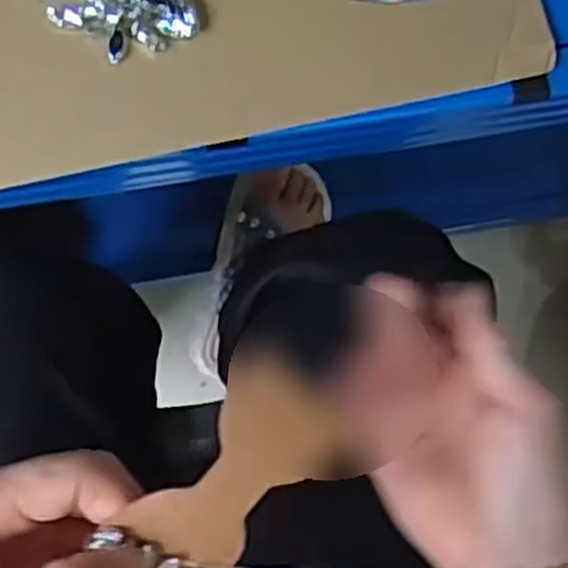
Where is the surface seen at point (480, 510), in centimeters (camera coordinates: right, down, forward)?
(7.2, 8.4, 30.1)

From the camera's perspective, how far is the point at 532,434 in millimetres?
301

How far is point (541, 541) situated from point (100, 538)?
0.16 m

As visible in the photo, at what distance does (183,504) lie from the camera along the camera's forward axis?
0.26 metres

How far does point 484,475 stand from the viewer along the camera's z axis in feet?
0.99

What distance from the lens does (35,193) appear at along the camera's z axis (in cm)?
32.2

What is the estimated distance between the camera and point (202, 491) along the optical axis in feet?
0.85

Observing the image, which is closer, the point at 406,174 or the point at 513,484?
the point at 513,484

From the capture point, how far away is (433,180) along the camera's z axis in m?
0.85

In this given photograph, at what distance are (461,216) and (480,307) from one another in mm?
590

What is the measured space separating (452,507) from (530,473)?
1.25 inches

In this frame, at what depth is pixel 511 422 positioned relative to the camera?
306 mm

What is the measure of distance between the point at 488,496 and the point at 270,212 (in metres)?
0.52

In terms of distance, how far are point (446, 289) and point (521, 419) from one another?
0.194 feet

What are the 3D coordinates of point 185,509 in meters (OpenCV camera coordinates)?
(-0.032, 0.072, 0.259)

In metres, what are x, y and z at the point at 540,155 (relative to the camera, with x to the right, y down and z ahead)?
(0.278, -0.140, 0.903)

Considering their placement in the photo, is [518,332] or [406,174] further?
[518,332]

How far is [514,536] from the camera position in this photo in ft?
0.97

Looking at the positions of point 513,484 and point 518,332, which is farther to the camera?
point 518,332

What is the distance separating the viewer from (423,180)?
0.84 metres

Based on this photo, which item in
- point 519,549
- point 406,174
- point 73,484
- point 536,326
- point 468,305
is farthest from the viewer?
point 536,326

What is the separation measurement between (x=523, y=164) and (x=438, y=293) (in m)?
0.62

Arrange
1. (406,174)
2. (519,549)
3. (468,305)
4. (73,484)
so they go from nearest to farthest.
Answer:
(73,484), (519,549), (468,305), (406,174)
